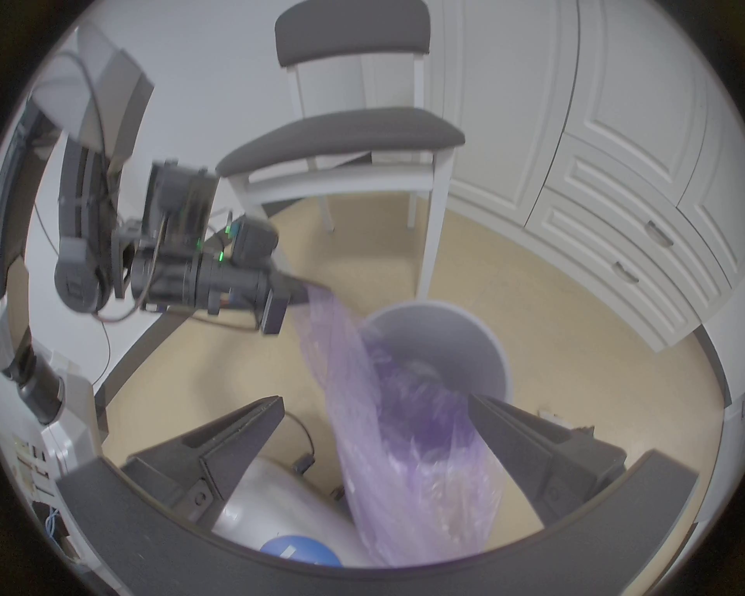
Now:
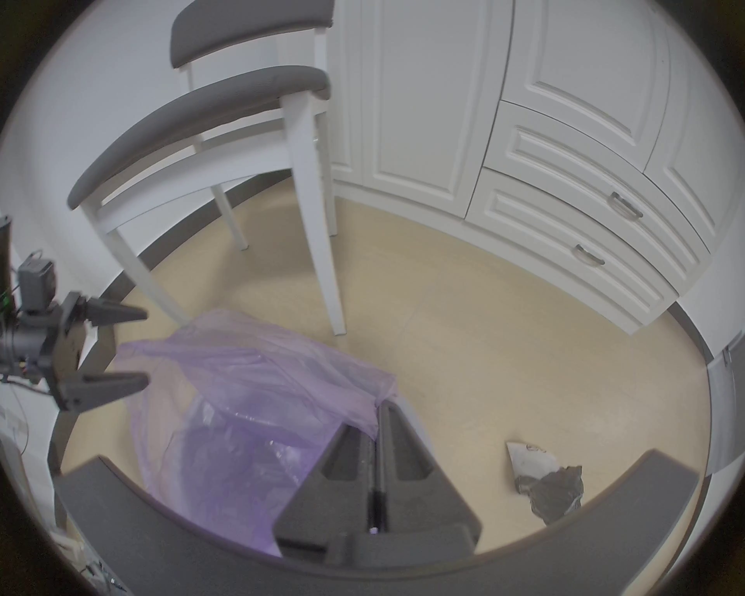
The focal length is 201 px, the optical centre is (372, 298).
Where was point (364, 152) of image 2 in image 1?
hidden
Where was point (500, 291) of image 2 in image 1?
[547, 293]
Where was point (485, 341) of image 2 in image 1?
[529, 330]
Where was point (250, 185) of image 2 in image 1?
hidden
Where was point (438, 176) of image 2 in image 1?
[505, 188]
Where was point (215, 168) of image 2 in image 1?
[380, 181]
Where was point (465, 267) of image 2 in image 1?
[519, 268]
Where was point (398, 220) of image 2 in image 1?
[465, 220]
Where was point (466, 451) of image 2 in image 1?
hidden
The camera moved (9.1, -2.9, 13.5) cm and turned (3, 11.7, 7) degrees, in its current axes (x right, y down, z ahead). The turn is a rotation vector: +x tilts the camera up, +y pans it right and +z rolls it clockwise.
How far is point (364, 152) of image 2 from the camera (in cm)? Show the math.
In image 1: hidden, so can't triangulate
Depth ≈ 60.8 cm
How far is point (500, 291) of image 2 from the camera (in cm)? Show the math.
In image 1: (547, 293)
Lens distortion: too large to triangulate
Depth ≈ 52.5 cm
